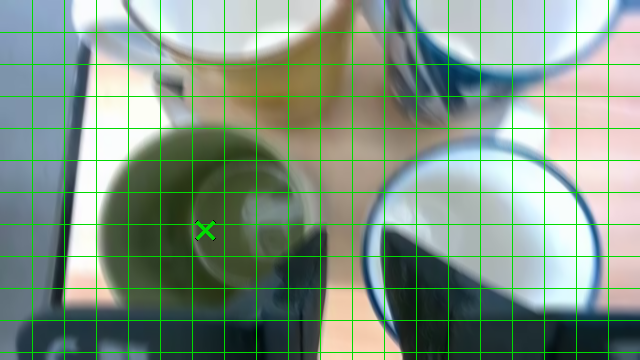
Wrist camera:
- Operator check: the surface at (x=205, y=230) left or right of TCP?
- Left
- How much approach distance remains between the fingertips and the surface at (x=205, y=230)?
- 9.9 cm
